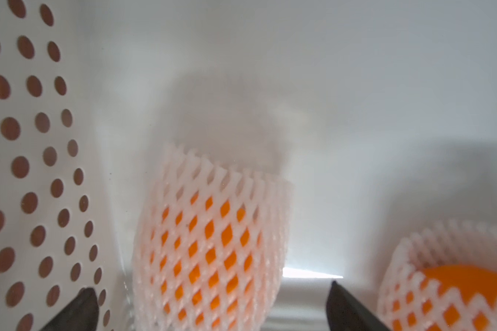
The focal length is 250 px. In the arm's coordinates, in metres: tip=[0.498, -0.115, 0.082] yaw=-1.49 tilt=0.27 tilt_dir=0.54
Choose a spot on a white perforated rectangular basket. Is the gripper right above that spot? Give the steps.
White perforated rectangular basket: pixel (356, 61)
Going straight down, the gripper lands at: (218, 270)
Error right in the picture ≈ 0.064 m
Error up in the picture ≈ 0.084 m
Picture right, in the arm's axes = (cos(yaw), sin(yaw)) = (cos(-1.49), sin(-1.49)) = (0.081, -0.997)
Picture up, in the arm's axes = (-sin(yaw), cos(yaw)) = (0.997, 0.081)
Move = error right × picture right + error up × picture up = 0.064 × (0.081, -0.997) + 0.084 × (0.997, 0.081) = (0.089, -0.057) m
New position = tip + move = (0.498, -0.115) + (0.089, -0.057) = (0.587, -0.172) m
Length of the move = √(0.089² + (-0.057)²) = 0.106 m
Lined up (within 0.02 m)? 0.106 ≥ 0.02, so no
